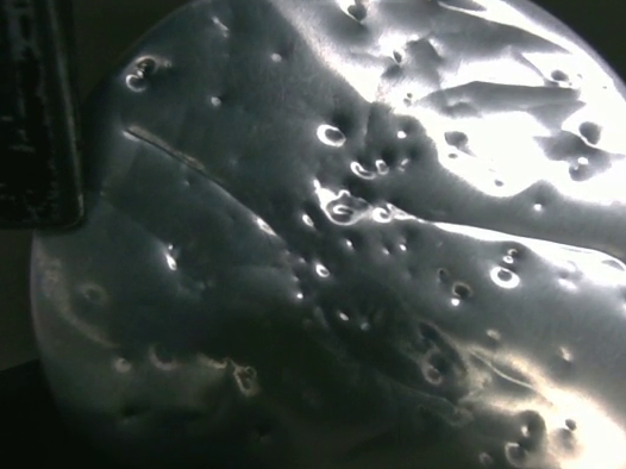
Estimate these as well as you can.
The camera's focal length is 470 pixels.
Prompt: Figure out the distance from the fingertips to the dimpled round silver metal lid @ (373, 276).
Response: My estimate: 9.1 cm.

